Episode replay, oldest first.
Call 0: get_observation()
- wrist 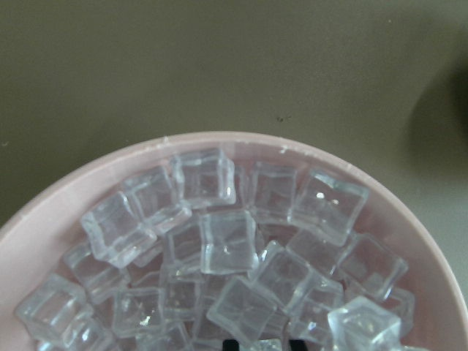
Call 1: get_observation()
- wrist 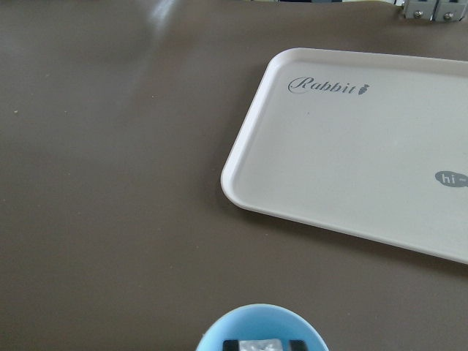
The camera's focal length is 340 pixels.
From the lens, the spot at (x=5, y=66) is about 53.3 cm away.
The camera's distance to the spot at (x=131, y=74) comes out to 46.2 cm.
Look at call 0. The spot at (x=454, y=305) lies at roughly 13.3 cm from the camera.
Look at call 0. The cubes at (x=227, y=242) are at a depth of 14.6 cm.
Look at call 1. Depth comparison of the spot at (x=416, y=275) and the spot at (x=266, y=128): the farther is the spot at (x=266, y=128).
